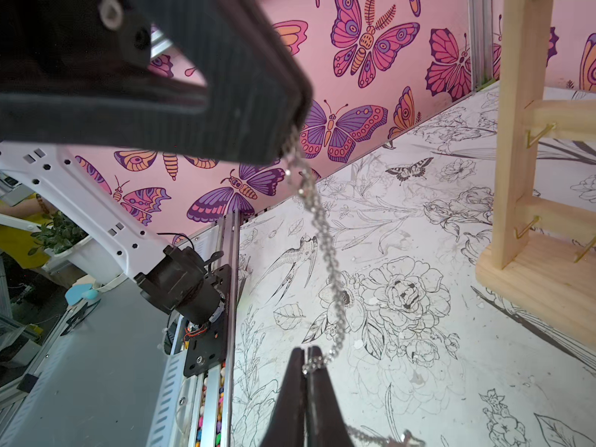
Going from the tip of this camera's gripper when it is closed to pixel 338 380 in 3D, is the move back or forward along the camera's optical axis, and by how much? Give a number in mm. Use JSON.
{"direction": "forward", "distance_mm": 196}

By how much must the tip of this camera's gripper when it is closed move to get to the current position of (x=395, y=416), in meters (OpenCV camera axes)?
(0.092, 0.127, 0.150)

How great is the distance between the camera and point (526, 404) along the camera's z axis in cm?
21.0

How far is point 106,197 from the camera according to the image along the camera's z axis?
1.082 ft

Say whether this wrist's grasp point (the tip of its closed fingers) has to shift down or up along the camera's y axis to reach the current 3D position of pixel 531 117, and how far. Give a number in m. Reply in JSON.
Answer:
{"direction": "up", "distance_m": 0.124}

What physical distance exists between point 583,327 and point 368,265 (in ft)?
0.727

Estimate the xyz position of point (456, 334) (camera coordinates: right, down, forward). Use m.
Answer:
(0.172, 0.112, 0.268)

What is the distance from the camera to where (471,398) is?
0.750 ft

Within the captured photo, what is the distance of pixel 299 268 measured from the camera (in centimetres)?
44.6

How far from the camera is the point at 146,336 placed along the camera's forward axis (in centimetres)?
50.8

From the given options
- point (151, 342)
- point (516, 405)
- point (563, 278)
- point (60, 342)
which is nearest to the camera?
point (516, 405)

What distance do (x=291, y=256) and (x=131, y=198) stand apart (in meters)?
0.474

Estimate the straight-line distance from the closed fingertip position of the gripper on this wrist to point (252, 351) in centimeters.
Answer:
31.3

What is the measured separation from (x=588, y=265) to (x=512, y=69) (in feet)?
0.684

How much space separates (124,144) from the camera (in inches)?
2.06

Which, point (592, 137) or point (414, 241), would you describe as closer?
point (592, 137)

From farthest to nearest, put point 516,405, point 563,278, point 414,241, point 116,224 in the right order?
point 414,241, point 116,224, point 563,278, point 516,405

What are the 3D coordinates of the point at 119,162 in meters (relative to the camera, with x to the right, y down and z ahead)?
(-0.427, -0.136, 0.614)

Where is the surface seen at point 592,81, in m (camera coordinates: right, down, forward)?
(0.525, -0.236, 0.428)

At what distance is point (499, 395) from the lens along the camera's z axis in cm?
22.1

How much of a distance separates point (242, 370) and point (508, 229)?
1.200ft

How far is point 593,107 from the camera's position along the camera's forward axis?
0.159m

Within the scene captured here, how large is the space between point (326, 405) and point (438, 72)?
30.20 inches

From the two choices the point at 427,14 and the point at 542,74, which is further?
the point at 427,14

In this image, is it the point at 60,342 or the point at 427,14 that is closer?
the point at 427,14

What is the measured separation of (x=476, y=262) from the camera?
30.2 cm

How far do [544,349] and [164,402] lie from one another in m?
0.475
